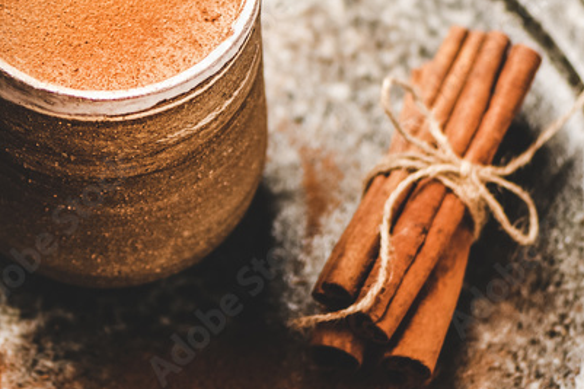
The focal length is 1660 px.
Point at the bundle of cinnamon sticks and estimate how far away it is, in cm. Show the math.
Position in the image: (423, 213)
Edges: (356, 364), (495, 32)
Span in the image = √((495 − 356)² + (364 − 32)²) = 360 px
Physical span ≈ 9.2 cm
Distance = focal length × physical span ÷ span in the image = 1660 × 9.2 ÷ 360 = 42.4 cm
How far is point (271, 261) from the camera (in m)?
0.434
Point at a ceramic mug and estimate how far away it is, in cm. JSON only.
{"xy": [57, 136], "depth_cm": 36.4}
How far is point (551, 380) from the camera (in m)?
0.413
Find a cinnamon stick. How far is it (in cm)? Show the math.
Position in the image: (436, 191)
Edges: (369, 334), (503, 34)
Span in the image = √((503 − 369)² + (334 − 34)²) = 329 px
Physical span ≈ 8.5 cm
Distance = focal length × physical span ÷ span in the image = 1660 × 8.5 ÷ 329 = 42.9 cm
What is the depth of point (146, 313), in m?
0.427
